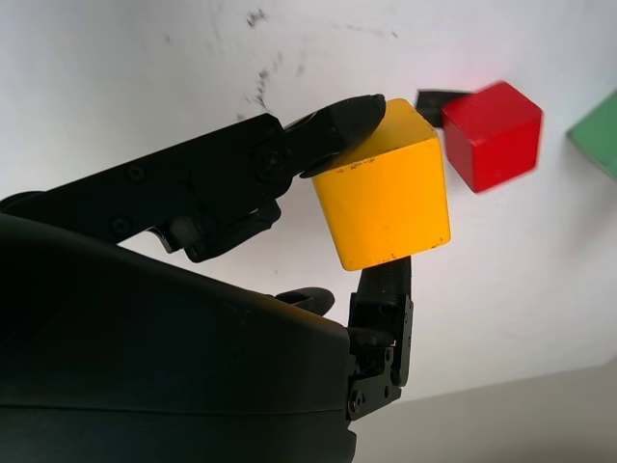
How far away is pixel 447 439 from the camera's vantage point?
824mm

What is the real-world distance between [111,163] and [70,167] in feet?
0.079

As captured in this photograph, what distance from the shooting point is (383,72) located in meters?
0.238

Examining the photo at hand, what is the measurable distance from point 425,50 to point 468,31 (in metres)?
0.028

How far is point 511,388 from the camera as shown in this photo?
774 millimetres

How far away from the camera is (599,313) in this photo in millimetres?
604

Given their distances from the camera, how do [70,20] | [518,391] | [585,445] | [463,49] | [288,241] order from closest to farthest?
1. [70,20]
2. [463,49]
3. [288,241]
4. [518,391]
5. [585,445]

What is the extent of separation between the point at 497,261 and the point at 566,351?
0.422 metres

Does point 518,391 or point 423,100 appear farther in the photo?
point 518,391

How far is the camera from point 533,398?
0.817m

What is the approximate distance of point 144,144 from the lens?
23.6cm

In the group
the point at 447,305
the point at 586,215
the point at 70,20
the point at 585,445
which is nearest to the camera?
the point at 70,20

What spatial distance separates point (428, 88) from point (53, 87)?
0.223 metres

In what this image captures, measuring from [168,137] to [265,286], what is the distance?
17.6cm

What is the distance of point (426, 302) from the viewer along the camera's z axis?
45.6cm

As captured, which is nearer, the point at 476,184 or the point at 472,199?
the point at 476,184

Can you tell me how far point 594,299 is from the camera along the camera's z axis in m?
0.557

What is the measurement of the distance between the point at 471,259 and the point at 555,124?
6.46 inches

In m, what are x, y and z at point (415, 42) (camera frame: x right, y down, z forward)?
(0.060, -0.115, 0.229)

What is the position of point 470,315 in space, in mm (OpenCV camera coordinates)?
(208, 112, 509)

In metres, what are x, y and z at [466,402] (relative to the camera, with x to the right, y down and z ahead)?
(0.306, 0.348, 0.770)

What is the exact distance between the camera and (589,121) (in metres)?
0.299

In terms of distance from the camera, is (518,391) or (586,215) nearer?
(586,215)
